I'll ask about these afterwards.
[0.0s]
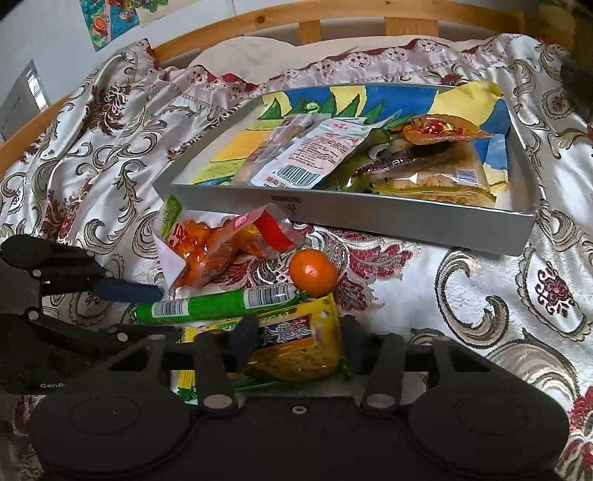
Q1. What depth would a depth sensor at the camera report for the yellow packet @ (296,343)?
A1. 14.9 cm.

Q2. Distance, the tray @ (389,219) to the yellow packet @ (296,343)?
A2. 9.7 cm.

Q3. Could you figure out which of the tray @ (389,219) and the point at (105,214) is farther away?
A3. The point at (105,214).

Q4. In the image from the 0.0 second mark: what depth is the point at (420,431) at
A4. 4.4 cm.

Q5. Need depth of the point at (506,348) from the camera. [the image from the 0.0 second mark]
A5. 12.0 cm.

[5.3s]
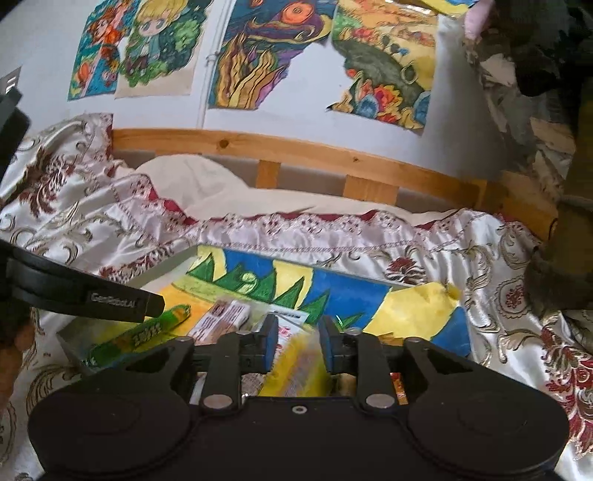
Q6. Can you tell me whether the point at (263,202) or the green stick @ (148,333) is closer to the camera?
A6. The green stick @ (148,333).

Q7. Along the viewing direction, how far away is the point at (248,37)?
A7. 51.5 cm.

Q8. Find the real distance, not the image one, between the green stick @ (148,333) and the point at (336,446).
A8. 23.5 cm.

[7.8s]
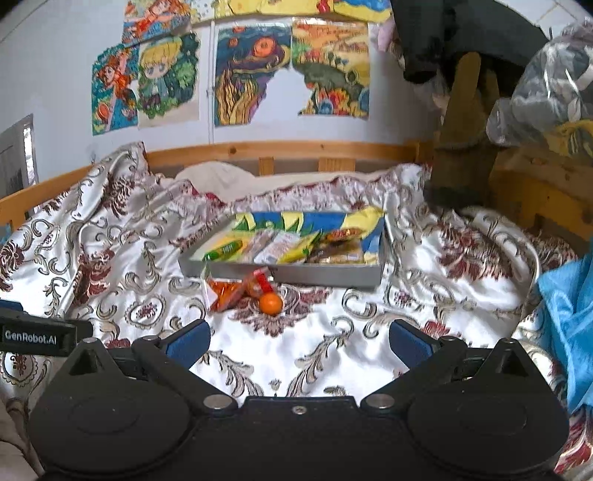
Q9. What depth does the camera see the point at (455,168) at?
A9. 47.0 cm.

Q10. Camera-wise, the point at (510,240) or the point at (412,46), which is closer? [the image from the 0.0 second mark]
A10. The point at (510,240).

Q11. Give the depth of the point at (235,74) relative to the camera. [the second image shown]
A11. 55.3 cm.

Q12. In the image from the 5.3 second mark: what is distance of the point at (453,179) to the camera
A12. 55.9 cm.

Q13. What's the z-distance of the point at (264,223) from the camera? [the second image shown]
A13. 48.8 cm.

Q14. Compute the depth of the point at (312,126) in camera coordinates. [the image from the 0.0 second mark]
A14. 26.8 cm.

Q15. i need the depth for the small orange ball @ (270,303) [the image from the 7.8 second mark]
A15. 39.1 cm.

